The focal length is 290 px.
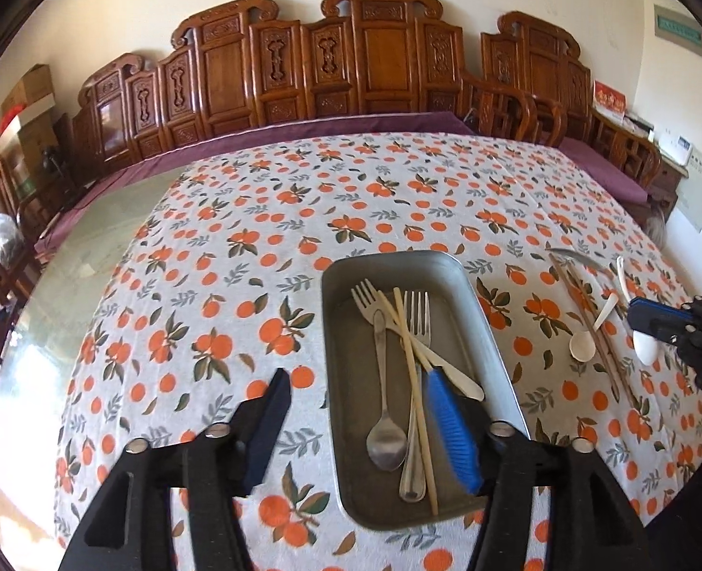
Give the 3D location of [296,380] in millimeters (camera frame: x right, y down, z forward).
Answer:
(-47, 80, 235)

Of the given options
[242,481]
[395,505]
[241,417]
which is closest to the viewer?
[242,481]

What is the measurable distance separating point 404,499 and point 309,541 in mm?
76

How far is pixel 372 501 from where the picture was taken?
0.165 m

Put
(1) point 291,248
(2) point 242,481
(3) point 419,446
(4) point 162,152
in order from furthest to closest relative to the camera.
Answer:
(4) point 162,152 → (1) point 291,248 → (3) point 419,446 → (2) point 242,481

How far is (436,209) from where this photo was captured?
0.389m

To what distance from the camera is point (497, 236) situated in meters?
0.346

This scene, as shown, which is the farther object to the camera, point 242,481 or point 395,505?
point 395,505

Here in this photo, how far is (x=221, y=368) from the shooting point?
9.60 inches

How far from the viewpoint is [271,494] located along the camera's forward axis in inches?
6.69

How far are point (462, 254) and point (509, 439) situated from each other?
0.287 meters

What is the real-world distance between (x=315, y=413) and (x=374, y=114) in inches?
47.56

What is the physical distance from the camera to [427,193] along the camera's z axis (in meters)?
0.420

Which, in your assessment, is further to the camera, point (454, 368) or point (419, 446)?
point (454, 368)

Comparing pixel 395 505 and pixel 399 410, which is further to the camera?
pixel 399 410

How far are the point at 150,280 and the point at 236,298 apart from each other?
15.7 centimetres

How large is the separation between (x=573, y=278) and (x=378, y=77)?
1.153 m

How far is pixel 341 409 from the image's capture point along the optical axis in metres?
0.212

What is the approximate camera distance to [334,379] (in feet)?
0.737

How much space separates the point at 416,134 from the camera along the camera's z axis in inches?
23.98

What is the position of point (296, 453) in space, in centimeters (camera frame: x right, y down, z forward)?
(-4.3, 12.7, 19.3)

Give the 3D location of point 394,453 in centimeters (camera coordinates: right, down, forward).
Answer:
(2.9, 11.3, 17.2)

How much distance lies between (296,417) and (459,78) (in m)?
1.396
